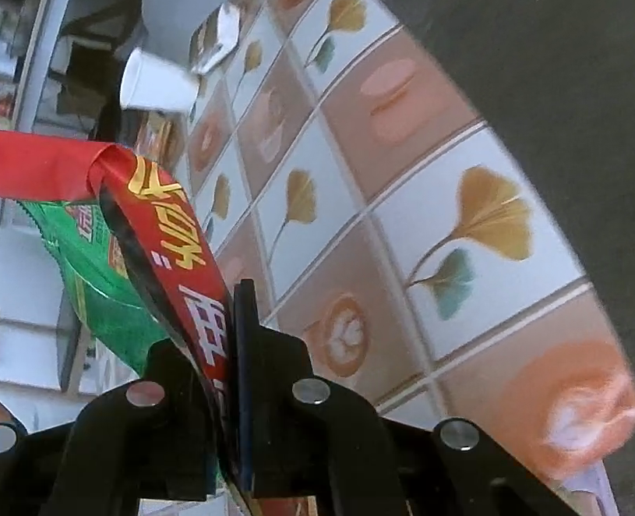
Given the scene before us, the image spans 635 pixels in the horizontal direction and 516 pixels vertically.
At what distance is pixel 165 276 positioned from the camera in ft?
0.33

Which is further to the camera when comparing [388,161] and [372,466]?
[388,161]

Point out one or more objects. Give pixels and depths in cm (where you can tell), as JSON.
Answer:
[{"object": "crumpled wrapper", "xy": [220, 34], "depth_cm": 45.1}, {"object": "white paper cup", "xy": [153, 81], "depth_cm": 50.3}, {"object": "red wrapper", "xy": [165, 245], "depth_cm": 10.6}, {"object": "green wrapper", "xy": [103, 284]}]

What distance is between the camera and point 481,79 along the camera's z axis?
2.541ft

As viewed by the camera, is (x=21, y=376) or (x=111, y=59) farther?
(x=111, y=59)

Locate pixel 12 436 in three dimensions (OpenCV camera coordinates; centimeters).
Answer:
(-4.8, 3.2, 6.4)

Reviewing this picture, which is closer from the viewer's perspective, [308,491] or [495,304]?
[308,491]

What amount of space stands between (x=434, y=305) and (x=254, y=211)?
0.20 meters

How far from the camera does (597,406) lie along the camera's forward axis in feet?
0.50

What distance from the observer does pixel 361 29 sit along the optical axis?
11.59 inches

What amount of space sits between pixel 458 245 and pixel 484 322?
3.7cm

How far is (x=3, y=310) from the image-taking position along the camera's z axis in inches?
69.24

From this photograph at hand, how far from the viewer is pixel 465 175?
0.22m

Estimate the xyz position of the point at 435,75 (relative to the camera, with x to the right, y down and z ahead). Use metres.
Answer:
(0.069, -0.097, 0.247)

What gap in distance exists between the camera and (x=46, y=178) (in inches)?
4.11

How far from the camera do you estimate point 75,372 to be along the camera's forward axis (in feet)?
4.58

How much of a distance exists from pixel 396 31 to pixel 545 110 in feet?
1.65

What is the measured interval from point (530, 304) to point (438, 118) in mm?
108
